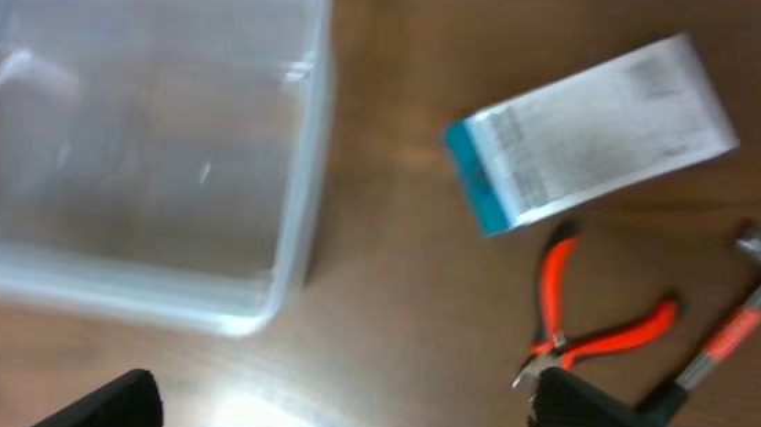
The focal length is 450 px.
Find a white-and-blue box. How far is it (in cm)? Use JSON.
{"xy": [592, 127], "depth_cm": 26.7}
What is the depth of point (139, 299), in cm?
32.6
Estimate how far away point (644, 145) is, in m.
0.262
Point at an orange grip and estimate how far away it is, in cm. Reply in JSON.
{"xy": [729, 334], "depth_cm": 26.0}
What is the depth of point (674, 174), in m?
0.279
